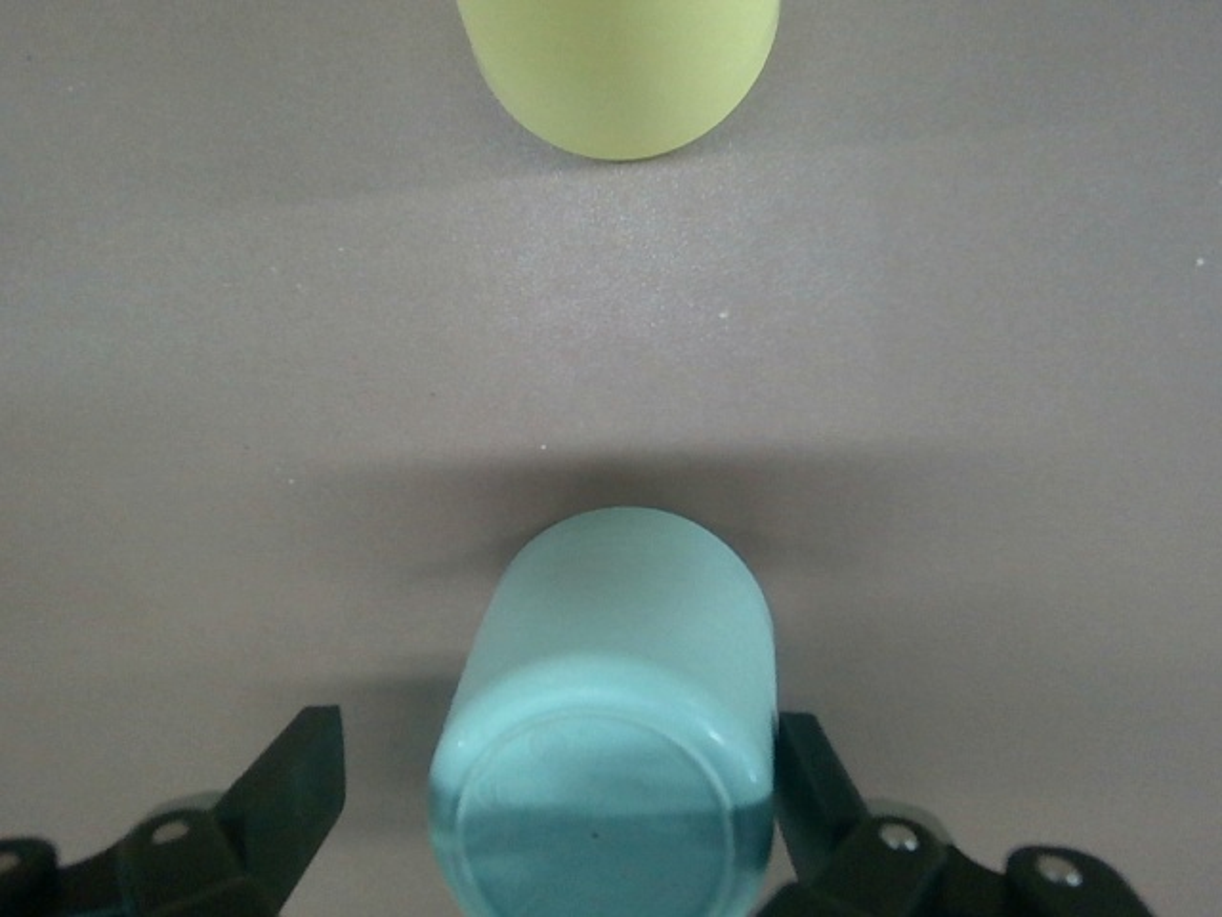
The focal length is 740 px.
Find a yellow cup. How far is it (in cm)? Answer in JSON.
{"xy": [608, 77], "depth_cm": 14.4}
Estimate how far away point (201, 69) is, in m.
0.186
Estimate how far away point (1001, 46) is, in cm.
17.3
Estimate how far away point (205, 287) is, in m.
0.192
